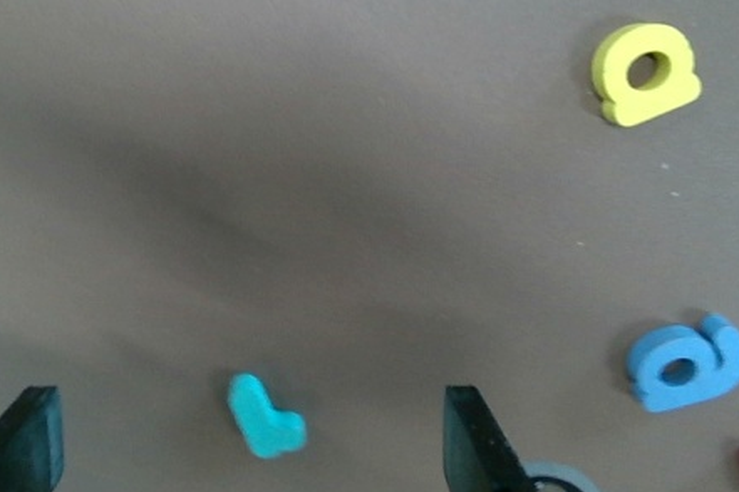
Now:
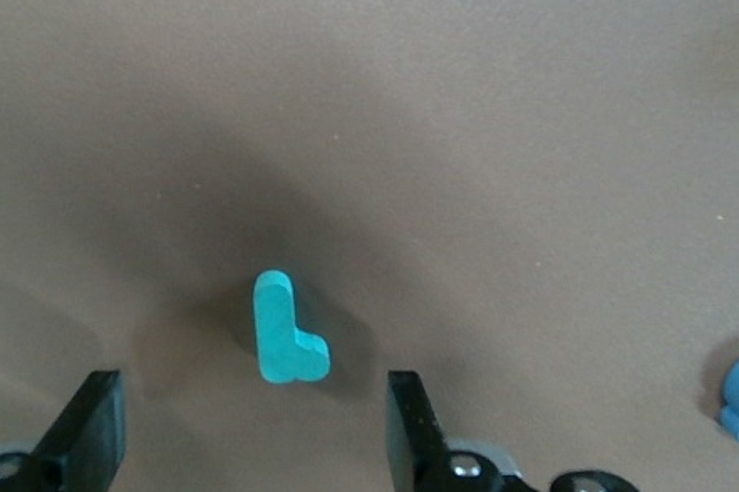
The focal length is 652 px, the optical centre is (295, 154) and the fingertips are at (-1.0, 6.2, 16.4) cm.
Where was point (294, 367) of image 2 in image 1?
[273, 442]
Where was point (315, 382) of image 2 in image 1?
[295, 451]
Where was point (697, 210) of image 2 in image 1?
[563, 235]
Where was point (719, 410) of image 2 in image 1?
[628, 386]
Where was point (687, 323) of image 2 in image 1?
[582, 325]
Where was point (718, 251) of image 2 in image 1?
[588, 263]
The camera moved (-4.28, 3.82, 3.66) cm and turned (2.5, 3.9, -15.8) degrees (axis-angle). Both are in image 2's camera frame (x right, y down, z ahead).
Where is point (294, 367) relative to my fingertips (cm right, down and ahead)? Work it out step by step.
Same point in image 1: (273, 442)
Lens distortion: small
With the camera's turn undone = (273, 442) rotated by (-2.5, -3.9, 15.8) degrees = (144, 455)
Parallax in x = 144 - 294 = -150 px
Pixels from centre = 144 - 295 = -151 px
Depth = (focal length * move right - pixels from centre * move ahead) / parallax = (652 * (-4.28) - (-151) * 3.66) / (-150) = (-2790.56 - (-552.66)) / (-150) = -2237.9 / (-150) = 14.9 cm
Right of the camera = (x - centre x) * depth / focal length = (294 - 295) * 14.9 / 652 = 0.0 cm
Down from the camera = (y - centre y) * depth / focal length = (367 - 154) * 14.9 / 652 = 4.9 cm
From the fingertips = (right, down, depth) - fingertips = (0.0, 4.9, 14.9) - (-1.0, 6.2, 16.4) = (1.0, -1.3, -1.5) cm
Between the fingers? maybe
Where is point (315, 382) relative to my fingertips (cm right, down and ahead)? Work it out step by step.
Same point in image 1: (295, 451)
Lens distortion: small
With the camera's turn undone = (295, 451) rotated by (-2.5, -3.9, 15.8) degrees = (163, 470)
Parallax in x = 163 - 315 = -152 px
Pixels from centre = 163 - 295 = -132 px
Depth = (focal length * move right - pixels from centre * move ahead) / parallax = (652 * (-4.28) - (-132) * 3.66) / (-152) = (-2790.56 - (-483.12)) / (-152) = -2307.44 / (-152) = 15.2 cm
Right of the camera = (x - centre x) * depth / focal length = (315 - 295) * 15.2 / 652 = 0.5 cm
Down from the camera = (y - centre y) * depth / focal length = (382 - 154) * 15.2 / 652 = 5.3 cm
From the fingertips = (right, down, depth) - fingertips = (0.5, 5.3, 15.2) - (-1.0, 6.2, 16.4) = (1.5, -0.9, -1.2) cm
Between the fingers? yes
